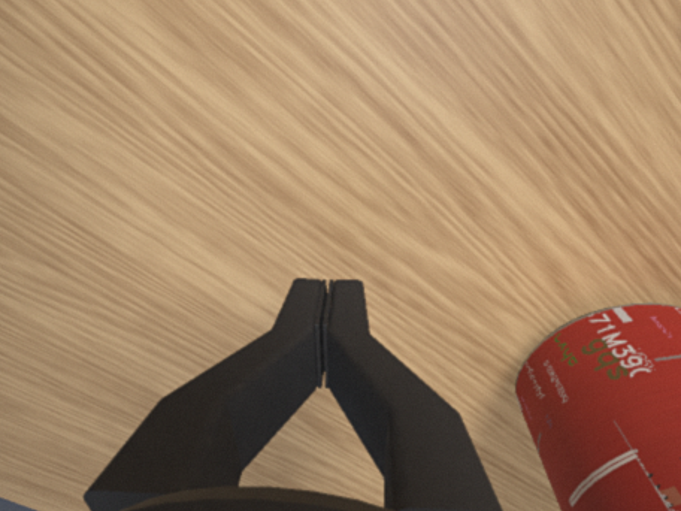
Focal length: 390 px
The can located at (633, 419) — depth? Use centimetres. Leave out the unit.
10.7
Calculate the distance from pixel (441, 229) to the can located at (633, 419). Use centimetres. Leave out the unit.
7.4
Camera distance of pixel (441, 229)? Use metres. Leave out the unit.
0.127
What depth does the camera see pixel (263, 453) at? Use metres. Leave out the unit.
0.197
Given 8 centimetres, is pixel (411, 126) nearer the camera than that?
nope
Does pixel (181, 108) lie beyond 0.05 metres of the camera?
yep
